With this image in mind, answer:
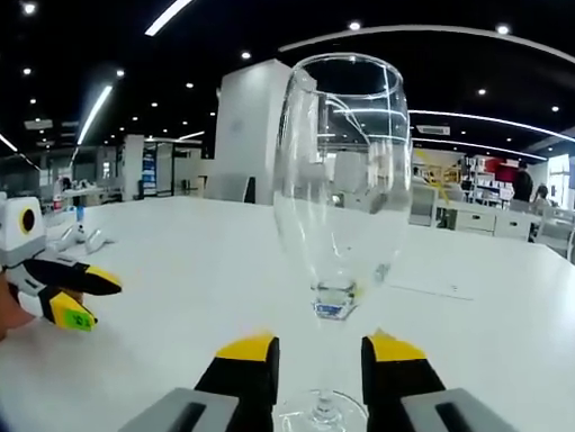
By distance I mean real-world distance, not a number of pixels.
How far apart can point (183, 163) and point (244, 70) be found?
425.6cm

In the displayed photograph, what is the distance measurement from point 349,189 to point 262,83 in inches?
120.54

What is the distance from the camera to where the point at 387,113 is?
77 mm

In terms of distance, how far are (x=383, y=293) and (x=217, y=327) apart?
0.834 feet

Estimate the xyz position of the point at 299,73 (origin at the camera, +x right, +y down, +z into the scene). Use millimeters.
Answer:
(3, -58, 85)

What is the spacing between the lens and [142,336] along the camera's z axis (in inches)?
8.71

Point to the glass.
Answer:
(342, 217)

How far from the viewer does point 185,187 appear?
6373 millimetres

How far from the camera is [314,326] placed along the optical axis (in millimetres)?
269

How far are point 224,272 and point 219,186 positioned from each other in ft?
4.95

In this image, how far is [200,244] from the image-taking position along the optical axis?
0.58 metres

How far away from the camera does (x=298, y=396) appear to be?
0.16m

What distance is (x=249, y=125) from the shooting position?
2.82m

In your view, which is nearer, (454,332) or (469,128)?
(454,332)

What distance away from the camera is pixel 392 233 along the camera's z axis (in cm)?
8.4

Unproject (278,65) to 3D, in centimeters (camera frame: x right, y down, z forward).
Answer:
(-17.0, -190.2, 259.1)

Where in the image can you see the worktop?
(540, 341)

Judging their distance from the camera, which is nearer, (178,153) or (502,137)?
(502,137)

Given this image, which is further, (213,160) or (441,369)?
(213,160)
